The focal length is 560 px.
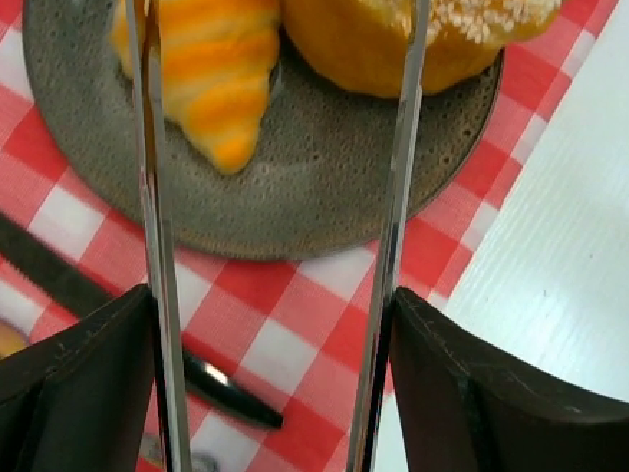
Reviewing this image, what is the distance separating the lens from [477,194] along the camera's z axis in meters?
0.305

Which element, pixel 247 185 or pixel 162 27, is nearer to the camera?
pixel 162 27

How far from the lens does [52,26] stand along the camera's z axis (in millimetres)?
279

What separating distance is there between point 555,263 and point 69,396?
0.287m

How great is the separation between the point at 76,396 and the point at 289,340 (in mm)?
201

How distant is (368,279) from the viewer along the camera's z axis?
0.296 m

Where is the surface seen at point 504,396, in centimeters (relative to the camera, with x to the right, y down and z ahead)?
(2.5, 2.1, 7.6)

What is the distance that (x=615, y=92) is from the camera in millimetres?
329

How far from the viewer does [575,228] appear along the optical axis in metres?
0.321

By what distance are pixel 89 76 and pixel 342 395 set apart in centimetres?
20.8

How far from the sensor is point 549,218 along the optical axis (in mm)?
320

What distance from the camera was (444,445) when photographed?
94mm

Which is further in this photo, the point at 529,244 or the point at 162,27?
the point at 529,244

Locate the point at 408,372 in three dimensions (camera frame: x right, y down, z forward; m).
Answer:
(0.020, 0.030, 0.123)

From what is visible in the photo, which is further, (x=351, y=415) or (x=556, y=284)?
(x=556, y=284)

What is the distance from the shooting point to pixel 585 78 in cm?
32.8

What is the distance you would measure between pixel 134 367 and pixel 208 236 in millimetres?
155

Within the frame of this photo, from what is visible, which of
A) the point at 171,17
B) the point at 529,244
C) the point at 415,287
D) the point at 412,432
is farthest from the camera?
the point at 529,244

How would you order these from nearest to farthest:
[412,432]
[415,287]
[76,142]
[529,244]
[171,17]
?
[412,432]
[171,17]
[76,142]
[415,287]
[529,244]

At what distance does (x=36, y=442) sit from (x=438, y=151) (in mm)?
246

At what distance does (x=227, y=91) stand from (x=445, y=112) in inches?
4.48

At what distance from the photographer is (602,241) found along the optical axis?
1.056 ft

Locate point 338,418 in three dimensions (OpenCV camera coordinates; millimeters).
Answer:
(12, 94, 291)
